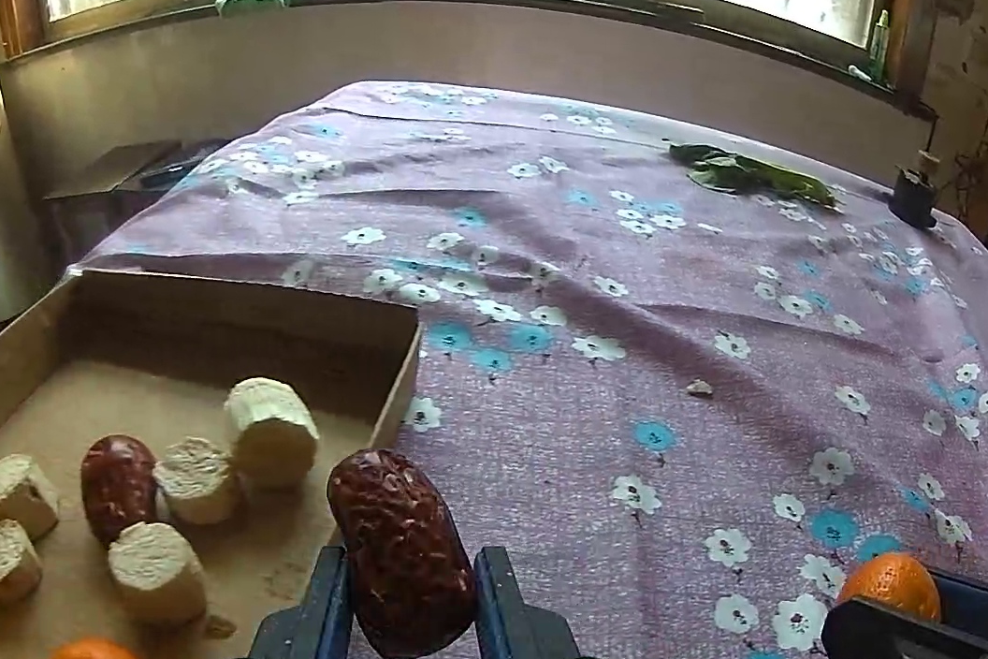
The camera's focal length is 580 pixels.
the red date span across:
2.3 cm
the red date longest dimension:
4.4 cm
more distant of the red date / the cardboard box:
the cardboard box
